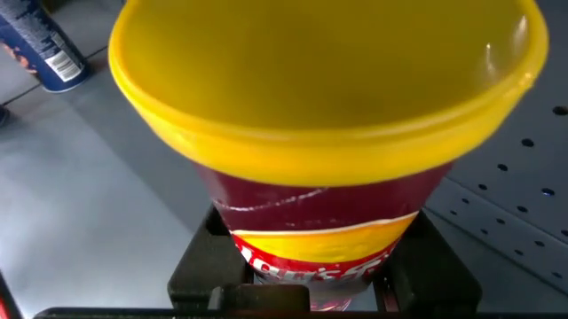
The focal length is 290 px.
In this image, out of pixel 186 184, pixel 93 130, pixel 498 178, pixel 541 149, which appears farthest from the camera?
pixel 93 130

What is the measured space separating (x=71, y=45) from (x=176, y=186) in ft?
0.85

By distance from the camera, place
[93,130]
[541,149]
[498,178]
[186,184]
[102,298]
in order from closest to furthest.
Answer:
1. [541,149]
2. [498,178]
3. [102,298]
4. [186,184]
5. [93,130]

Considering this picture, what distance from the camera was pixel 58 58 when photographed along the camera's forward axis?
1.205 ft

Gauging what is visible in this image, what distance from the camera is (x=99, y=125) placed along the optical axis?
14.13 inches

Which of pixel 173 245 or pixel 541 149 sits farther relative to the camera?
pixel 173 245

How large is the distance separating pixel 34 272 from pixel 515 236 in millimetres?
397

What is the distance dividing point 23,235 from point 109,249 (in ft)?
0.31

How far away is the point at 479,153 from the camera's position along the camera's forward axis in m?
0.19

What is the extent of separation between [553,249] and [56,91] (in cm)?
55.0

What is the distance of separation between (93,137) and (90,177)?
59mm

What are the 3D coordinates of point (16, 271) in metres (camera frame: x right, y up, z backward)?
(-0.238, -0.101, -0.261)

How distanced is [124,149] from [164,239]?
130 millimetres

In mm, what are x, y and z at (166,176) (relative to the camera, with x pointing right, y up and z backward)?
(-122, -19, -308)

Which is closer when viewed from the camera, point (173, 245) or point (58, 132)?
point (173, 245)

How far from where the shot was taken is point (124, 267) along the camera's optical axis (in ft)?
0.84

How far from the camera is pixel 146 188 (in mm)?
302

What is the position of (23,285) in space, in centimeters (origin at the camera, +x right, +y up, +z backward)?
(-22.5, -11.0, -25.3)

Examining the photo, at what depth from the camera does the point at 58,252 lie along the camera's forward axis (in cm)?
26.9

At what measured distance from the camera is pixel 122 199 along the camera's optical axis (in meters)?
0.30

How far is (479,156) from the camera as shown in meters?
0.19

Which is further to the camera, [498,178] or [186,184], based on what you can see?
[186,184]

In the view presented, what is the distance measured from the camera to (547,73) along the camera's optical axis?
0.437ft
